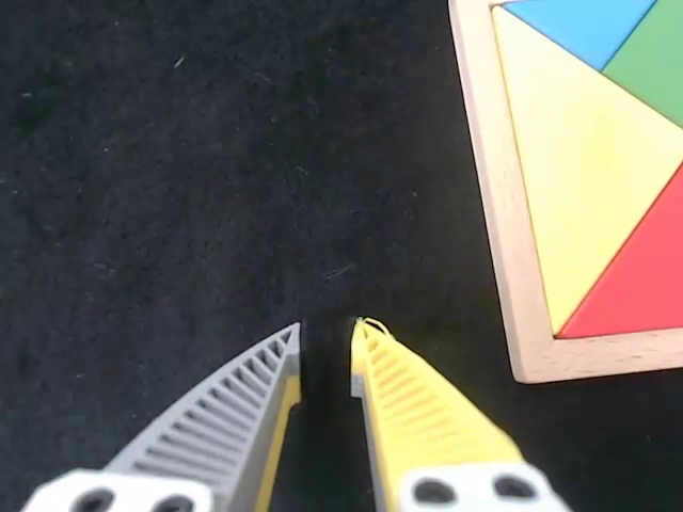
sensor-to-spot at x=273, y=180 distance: 5.7 inches
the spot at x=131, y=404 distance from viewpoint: 5.4 inches
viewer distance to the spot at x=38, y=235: 5.7 inches
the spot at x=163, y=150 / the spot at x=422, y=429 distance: 4.3 inches
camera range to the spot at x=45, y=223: 5.7 inches
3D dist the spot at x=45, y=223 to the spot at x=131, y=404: 2.3 inches
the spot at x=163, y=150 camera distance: 5.8 inches
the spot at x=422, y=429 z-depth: 3.5 inches
